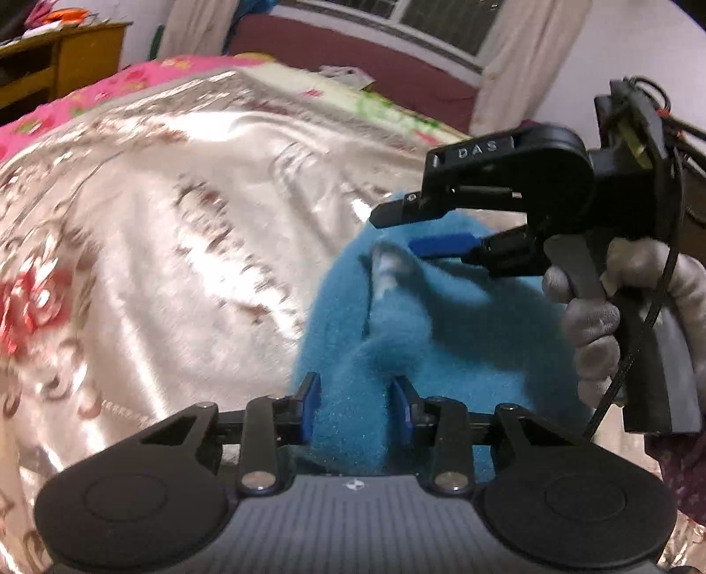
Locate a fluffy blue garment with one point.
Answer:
(440, 343)

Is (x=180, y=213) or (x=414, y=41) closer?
(x=180, y=213)

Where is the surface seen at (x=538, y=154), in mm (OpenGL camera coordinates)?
(78, 65, -114)

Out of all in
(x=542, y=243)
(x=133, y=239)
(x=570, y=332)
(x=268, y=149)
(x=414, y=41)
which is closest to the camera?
(x=570, y=332)

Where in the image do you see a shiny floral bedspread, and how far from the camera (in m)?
[175,220], 0.218 m

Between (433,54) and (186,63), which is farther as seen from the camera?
(433,54)

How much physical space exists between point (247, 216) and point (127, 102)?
42.0 cm

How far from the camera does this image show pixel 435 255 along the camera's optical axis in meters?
0.218

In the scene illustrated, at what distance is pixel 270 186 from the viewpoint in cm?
30.9

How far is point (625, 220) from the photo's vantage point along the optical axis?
117 mm

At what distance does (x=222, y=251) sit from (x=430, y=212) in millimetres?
146

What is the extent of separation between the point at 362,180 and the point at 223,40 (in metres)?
1.927

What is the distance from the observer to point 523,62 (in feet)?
4.506

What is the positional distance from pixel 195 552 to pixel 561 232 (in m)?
0.188

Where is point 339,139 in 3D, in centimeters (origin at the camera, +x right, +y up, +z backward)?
(-2.3, 25.6, -46.1)

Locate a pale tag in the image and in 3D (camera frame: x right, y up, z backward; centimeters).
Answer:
(388, 264), at (2.0, 2.5, -19.5)

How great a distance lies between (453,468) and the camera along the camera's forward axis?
0.064 meters

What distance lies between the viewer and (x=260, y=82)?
67.9 centimetres

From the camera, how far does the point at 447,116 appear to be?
1.701 metres

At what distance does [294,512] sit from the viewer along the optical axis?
0.051m
